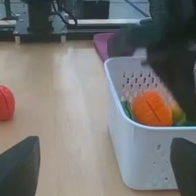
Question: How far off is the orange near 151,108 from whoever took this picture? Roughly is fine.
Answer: Roughly 13 inches from the viewpoint.

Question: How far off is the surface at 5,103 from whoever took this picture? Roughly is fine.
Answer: Roughly 14 inches from the viewpoint.

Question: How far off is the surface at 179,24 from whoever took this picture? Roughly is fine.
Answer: Roughly 10 inches from the viewpoint.

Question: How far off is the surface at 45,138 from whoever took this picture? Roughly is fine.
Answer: Roughly 13 inches from the viewpoint.

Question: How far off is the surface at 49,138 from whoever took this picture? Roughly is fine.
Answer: Roughly 13 inches from the viewpoint.

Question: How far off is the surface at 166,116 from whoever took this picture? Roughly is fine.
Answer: Roughly 13 inches from the viewpoint.

